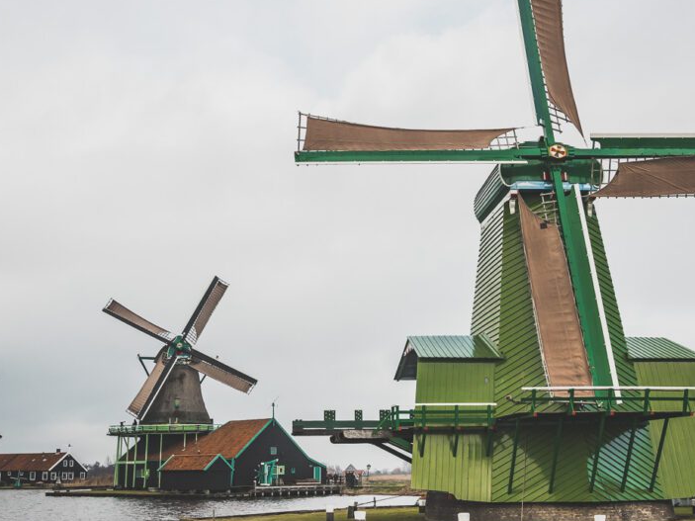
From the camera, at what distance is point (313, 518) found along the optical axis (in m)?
29.5

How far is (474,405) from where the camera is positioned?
24521 mm

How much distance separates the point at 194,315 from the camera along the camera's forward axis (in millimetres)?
64138

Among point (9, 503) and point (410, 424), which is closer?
point (410, 424)

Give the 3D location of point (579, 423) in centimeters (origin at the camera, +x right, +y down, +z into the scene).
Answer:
(660, 464, 2340)

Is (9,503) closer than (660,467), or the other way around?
(660,467)

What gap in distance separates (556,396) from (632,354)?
4.63m

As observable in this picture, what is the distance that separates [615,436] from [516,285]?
5.24 metres

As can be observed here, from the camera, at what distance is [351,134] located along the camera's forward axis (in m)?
24.6

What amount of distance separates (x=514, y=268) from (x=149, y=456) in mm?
49130

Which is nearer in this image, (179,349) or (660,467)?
(660,467)

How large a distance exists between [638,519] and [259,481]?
43.3 meters

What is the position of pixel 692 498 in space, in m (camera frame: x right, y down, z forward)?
(11.86, 8.19, 28.29)

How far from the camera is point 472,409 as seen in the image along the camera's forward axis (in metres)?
24.4

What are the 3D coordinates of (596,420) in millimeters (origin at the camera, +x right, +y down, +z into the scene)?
(6973, 4484, 23040)

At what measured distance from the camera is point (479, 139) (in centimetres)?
2534

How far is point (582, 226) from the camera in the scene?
24.7 metres

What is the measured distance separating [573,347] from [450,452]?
4.76 meters

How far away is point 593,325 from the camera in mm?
23235

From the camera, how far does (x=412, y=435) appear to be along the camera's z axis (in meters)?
25.9

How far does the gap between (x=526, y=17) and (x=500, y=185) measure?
19.2 ft
